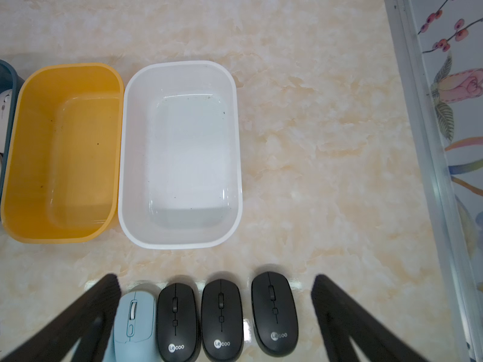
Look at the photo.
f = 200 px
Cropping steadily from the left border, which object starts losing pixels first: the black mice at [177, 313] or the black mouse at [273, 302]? the black mice
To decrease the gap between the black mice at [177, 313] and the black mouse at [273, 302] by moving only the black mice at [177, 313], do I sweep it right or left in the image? right
